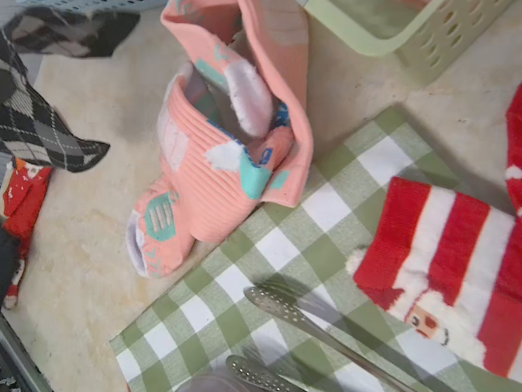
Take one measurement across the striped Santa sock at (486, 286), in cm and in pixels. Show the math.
Actual span ~ 7.3 cm
Edge pixels: (453, 352), (518, 223)
Apparent span = sqrt((518 - 453)**2 + (352 - 223)**2) = 144 px
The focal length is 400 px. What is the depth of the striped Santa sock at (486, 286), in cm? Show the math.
Depth = focal length * actual span / apparent span = 400 * 7.3 / 144 = 20.3 cm
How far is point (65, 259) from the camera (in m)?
0.499
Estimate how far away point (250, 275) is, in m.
0.314
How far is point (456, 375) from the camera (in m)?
0.224
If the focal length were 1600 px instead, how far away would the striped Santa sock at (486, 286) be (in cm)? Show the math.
Depth = focal length * actual span / apparent span = 1600 * 7.3 / 144 = 81.1 cm
